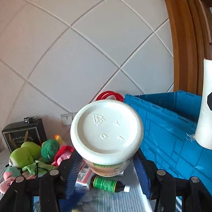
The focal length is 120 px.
From where this photo was taken, how far away is the dark box seen at [24, 132], in centimetres? Round it.
=> About 57 centimeters
From where this photo was taken, how far away is the small green bottle seen at [109, 184], in centimetres? Round it.
=> About 36 centimeters
From where this photo was taken, how far away is the big blue crate seen at [185, 142], in centimetres? Round it.
=> About 23 centimeters
